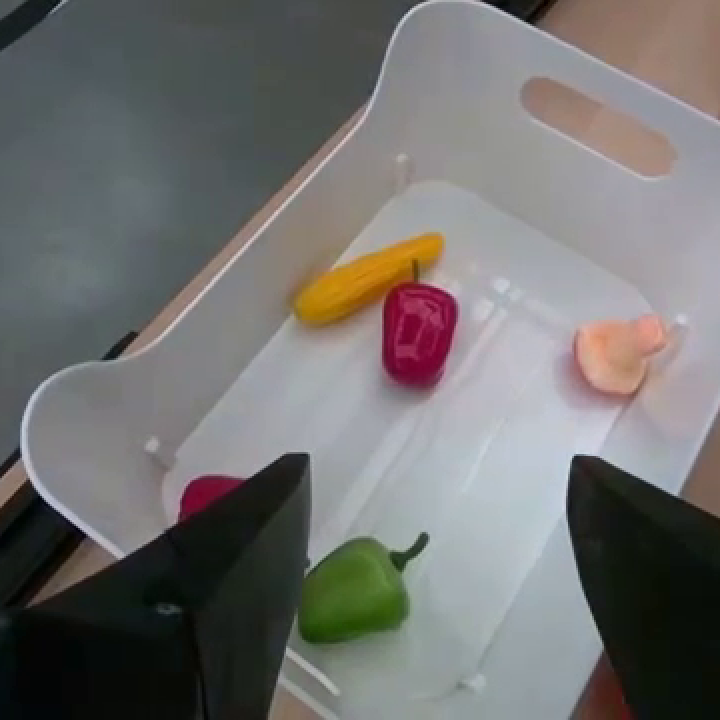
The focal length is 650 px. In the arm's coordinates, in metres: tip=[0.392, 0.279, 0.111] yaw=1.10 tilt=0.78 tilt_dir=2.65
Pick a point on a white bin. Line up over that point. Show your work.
White bin: pixel (585, 241)
Going straight down, the gripper lands at: (412, 572)
Offset right in the image ≈ 0.072 m
Offset up in the image ≈ 0.126 m
Image right, in the arm's axes = (cos(yaw), sin(yaw)) = (cos(1.10), sin(1.10)) = (0.454, 0.891)
Image up, in the arm's axes = (-sin(yaw), cos(yaw)) = (-0.891, 0.454)
Move = offset right × image right + offset up × image up = 0.072 × (0.454, 0.891) + 0.126 × (-0.891, 0.454) = (-0.080, 0.121) m
Target = tip + move = (0.392, 0.279) + (-0.080, 0.121) = (0.312, 0.400) m
Length of the move = √((-0.080)² + 0.121²) = 0.145 m
Lined up to begin with (within 0.02 m)? 0.145 ≥ 0.02, so no
